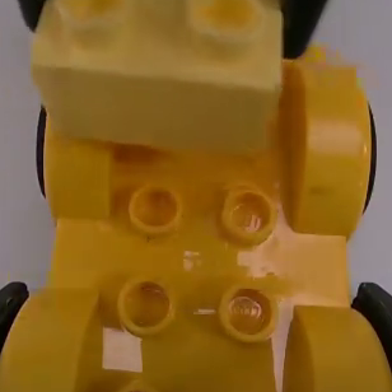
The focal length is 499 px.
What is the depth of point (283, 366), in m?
0.08
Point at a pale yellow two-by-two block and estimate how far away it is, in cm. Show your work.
Location: (162, 27)
Endpoints: (43, 12), (281, 34)
Size in pixels = √((281 - 43)² + (34 - 12)²) = 239 px
Actual size ≈ 3.2 cm
Depth = focal length × actual size / size in pixels = 499 × 3.2 / 239 = 6.7 cm
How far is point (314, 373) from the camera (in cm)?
6.7
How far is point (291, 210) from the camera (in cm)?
8.8
